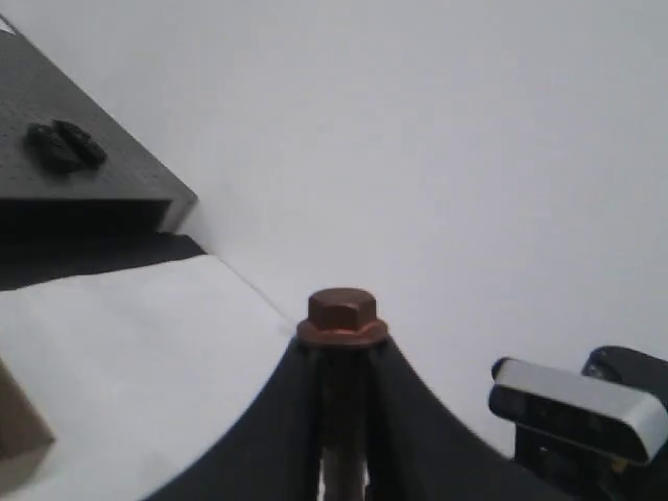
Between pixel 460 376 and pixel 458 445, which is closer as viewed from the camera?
pixel 458 445

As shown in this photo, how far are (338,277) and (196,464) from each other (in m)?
0.764

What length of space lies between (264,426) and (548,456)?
0.236 m

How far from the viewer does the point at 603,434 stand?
0.738 feet

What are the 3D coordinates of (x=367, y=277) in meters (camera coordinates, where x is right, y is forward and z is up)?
(0.065, 0.810, -0.072)

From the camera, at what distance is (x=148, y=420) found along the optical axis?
0.532 m

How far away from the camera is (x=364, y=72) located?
79.0 cm

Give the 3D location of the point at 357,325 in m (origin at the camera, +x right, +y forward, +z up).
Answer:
(0.006, 0.108, -0.020)

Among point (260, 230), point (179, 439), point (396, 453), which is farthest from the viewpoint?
point (260, 230)

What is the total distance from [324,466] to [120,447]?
0.450 meters

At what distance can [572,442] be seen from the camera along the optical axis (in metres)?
0.242

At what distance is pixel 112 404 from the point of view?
0.521 m

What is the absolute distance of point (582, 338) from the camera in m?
0.696

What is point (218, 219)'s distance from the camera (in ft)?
3.017

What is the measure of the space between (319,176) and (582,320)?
0.436 metres

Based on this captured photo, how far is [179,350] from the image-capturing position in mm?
650

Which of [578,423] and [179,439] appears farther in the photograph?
[179,439]

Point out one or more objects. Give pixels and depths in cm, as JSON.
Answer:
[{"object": "bolt", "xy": [344, 314], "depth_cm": 10.8}]
